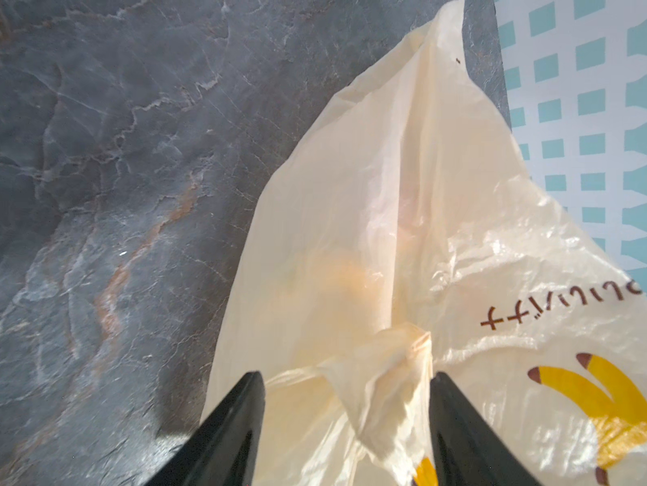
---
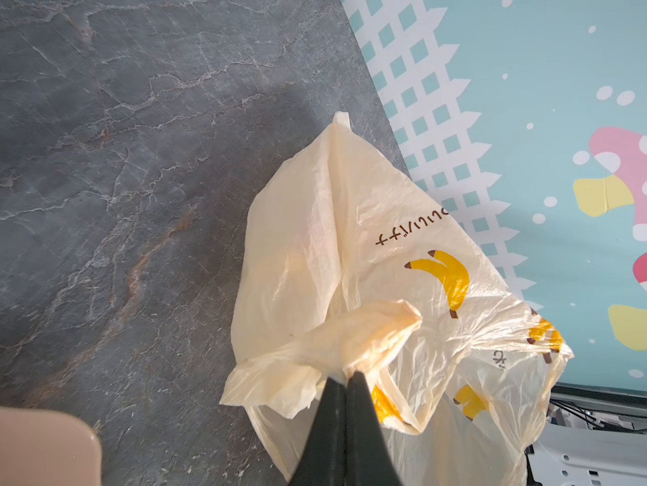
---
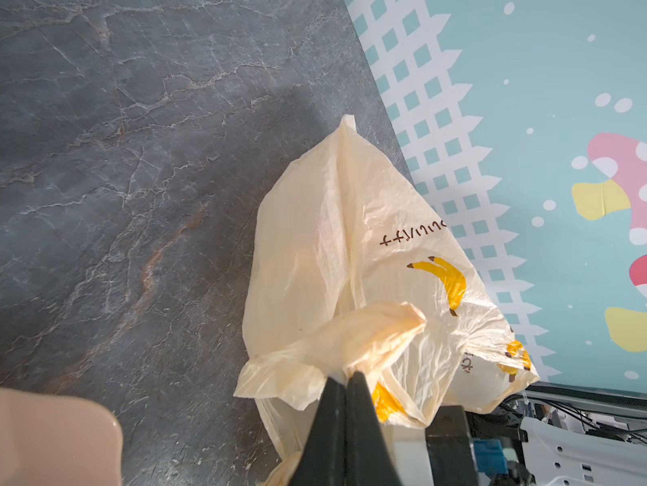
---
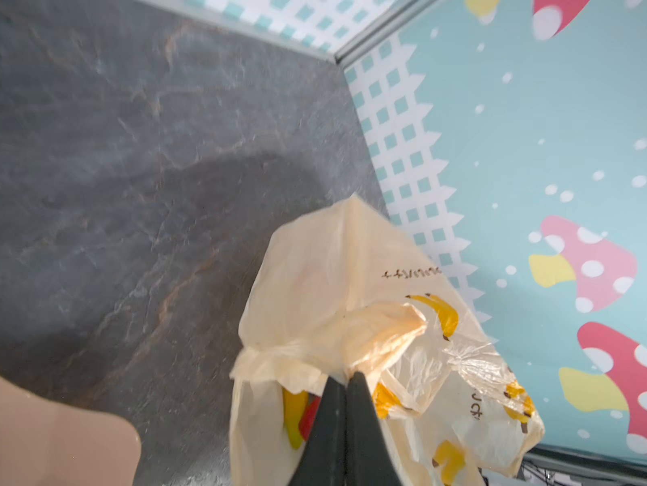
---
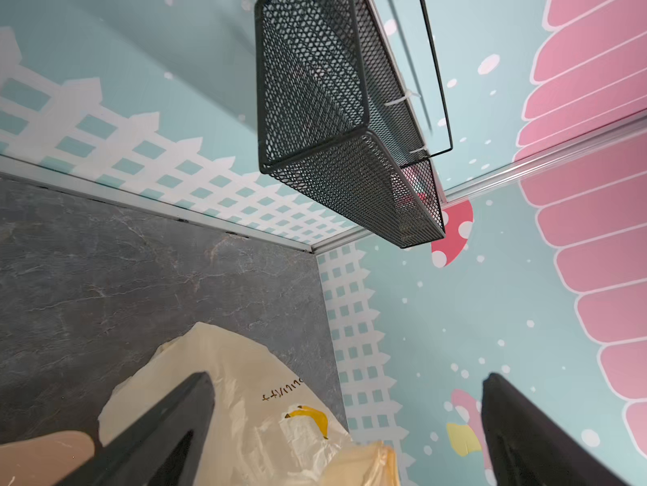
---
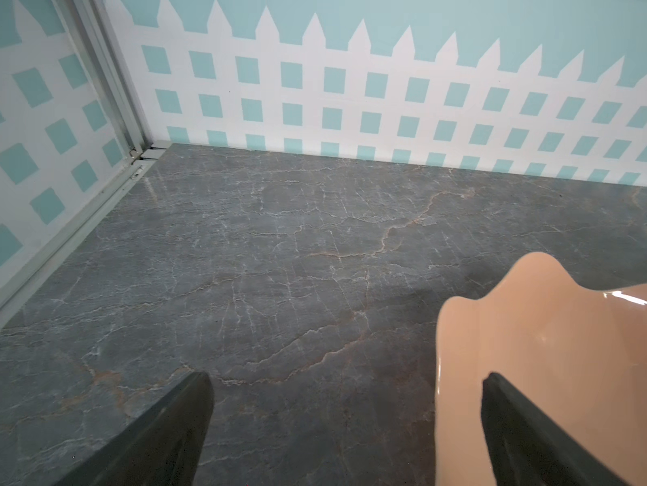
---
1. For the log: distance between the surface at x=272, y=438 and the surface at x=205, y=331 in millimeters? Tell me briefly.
Somewhere around 88 millimeters.
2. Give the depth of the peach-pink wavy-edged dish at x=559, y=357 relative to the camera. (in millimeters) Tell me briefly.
It's about 186 millimeters away.
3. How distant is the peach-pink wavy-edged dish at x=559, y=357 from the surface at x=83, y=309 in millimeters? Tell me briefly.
It comes to 358 millimeters.
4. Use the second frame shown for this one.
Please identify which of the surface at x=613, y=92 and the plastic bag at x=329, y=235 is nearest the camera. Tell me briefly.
The plastic bag at x=329, y=235 is closer to the camera.
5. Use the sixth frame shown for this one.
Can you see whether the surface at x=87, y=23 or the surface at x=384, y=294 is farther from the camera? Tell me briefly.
Looks like the surface at x=87, y=23.
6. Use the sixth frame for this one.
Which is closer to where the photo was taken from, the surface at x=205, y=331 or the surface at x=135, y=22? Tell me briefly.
the surface at x=205, y=331
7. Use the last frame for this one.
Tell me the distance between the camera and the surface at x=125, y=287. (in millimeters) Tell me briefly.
238 millimeters, roughly.
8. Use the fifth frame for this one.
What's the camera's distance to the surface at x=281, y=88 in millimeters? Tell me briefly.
About 197 millimeters.
